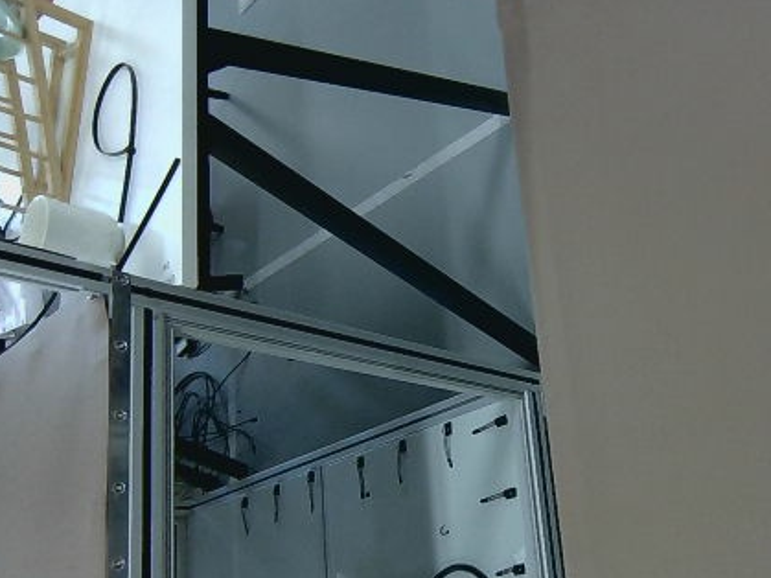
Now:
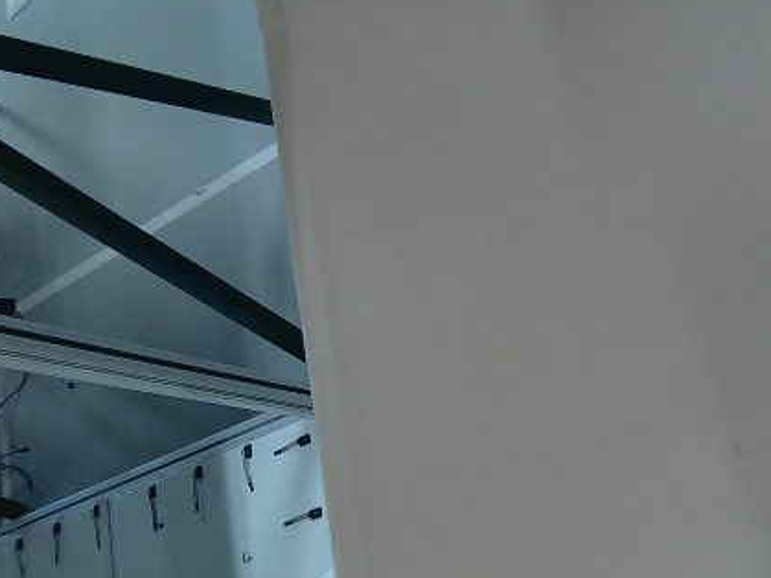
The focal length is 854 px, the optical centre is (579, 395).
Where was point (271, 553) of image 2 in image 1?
[467, 528]
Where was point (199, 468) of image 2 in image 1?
[403, 442]
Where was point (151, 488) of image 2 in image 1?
[359, 458]
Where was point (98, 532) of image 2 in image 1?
[312, 497]
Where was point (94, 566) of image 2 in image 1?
[308, 528]
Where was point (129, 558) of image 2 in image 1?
[338, 523]
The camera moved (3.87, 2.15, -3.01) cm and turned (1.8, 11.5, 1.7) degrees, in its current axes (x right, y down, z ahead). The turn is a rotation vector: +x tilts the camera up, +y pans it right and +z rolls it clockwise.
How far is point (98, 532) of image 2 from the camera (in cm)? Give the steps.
In image 1: (312, 497)
Lens distortion: small
Corrected for the turn = (312, 497) rotated by (-1.8, -11.5, -1.7) degrees = (111, 546)
Shift in y = 546 - 532 = 14 px
Pixels from centre = 546 - 395 = 151 px
Depth = (focal length · move down - pixels from centre · move ahead) / shift = (854 · 2.15 - 151 · (-3.01)) / 14 = (1836.1 - (-454.51)) / 14 = 2290.61 / 14 = 163.6 cm
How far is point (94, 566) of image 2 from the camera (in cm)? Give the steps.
In image 1: (308, 528)
Lens distortion: small
Corrected for the turn = (308, 528) rotated by (-1.8, -11.5, -1.7) degrees = (106, 581)
Shift in y = 581 - 566 = 15 px
Pixels from centre = 581 - 395 = 186 px
Depth = (focal length · move down - pixels from centre · move ahead) / shift = (854 · 2.15 - 186 · (-3.01)) / 15 = (1836.1 - (-559.86)) / 15 = 2395.96 / 15 = 159.7 cm
